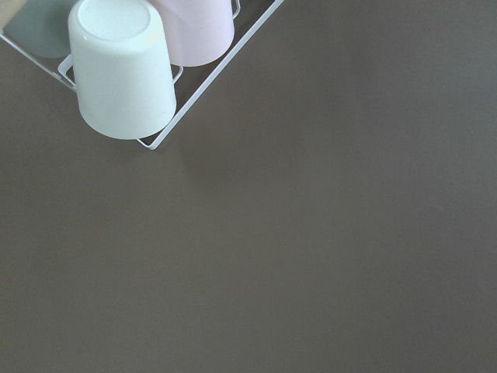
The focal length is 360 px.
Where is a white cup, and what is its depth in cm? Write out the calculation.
Location: (123, 77)
Opposite edges: (74, 73), (169, 62)
Size in pixels = sqrt((169 - 74)**2 + (73 - 62)**2) = 96 px
Actual size ~ 5.7 cm
Depth = focal length * actual size / size in pixels = 360 * 5.7 / 96 = 21.4 cm
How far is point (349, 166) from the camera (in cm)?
33.1
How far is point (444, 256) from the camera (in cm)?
32.2
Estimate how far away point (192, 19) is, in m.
0.232
